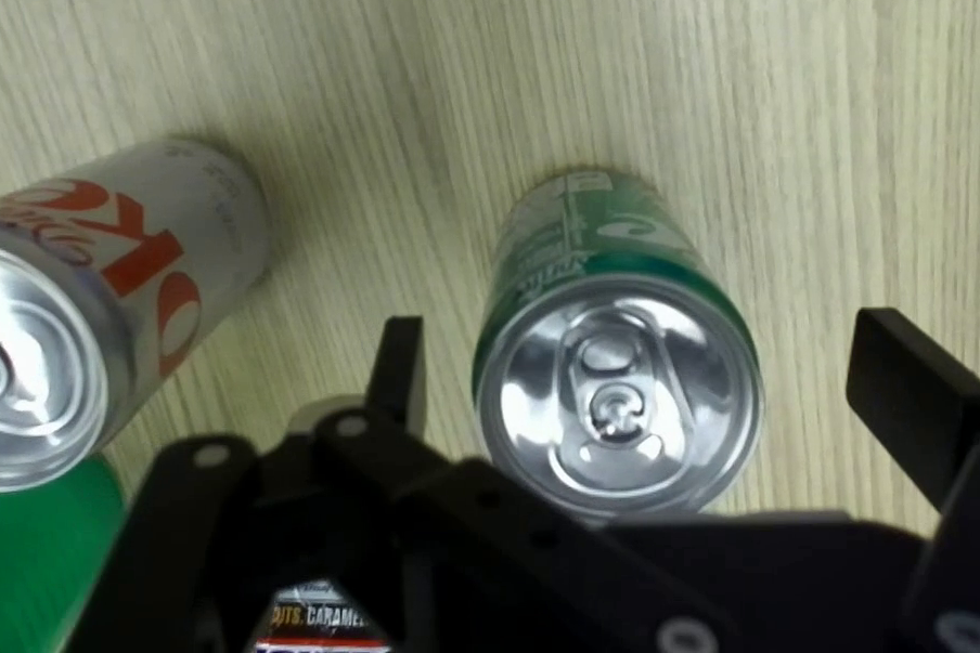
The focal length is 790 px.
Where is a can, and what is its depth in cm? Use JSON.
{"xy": [12, 329], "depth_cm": 15.0}
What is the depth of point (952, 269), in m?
0.24
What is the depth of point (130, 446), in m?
0.28
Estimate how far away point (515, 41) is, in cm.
23.3
